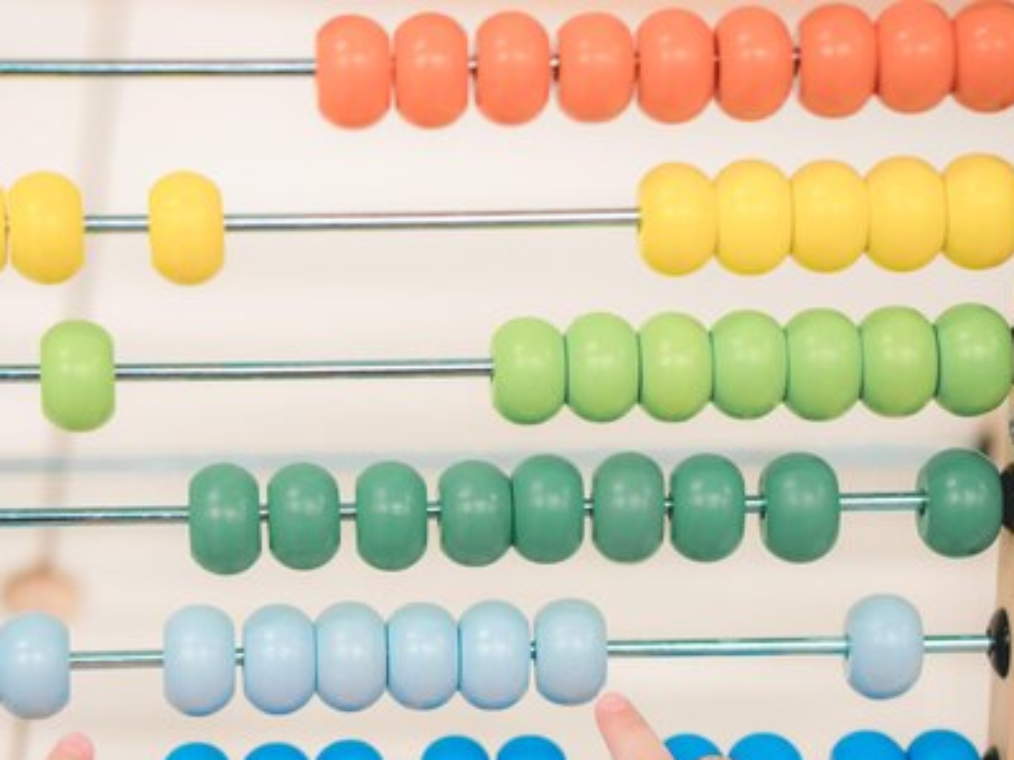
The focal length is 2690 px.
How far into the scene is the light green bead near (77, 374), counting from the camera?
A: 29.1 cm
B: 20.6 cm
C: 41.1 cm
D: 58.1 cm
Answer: D
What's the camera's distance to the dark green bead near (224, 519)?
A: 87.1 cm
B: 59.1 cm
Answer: B
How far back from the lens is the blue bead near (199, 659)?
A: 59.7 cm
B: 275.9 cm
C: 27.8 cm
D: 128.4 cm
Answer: A
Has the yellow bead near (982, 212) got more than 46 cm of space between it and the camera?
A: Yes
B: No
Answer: A
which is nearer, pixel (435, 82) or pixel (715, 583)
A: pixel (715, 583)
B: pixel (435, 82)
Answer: B
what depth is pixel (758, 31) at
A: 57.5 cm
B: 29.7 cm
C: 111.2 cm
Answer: A
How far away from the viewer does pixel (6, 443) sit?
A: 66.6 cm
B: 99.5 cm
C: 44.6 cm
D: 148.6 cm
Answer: A
